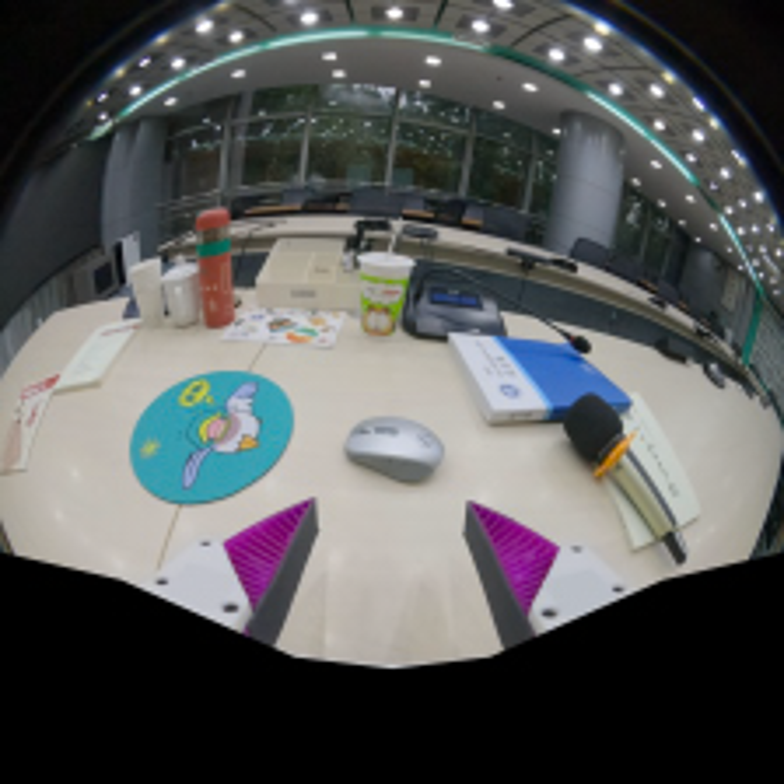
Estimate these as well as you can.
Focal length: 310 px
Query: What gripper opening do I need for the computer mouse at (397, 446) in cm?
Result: 5.9 cm
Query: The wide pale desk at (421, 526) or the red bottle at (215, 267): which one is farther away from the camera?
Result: the red bottle
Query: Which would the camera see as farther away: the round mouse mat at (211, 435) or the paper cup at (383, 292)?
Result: the paper cup
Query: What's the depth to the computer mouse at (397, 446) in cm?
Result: 28.8 cm
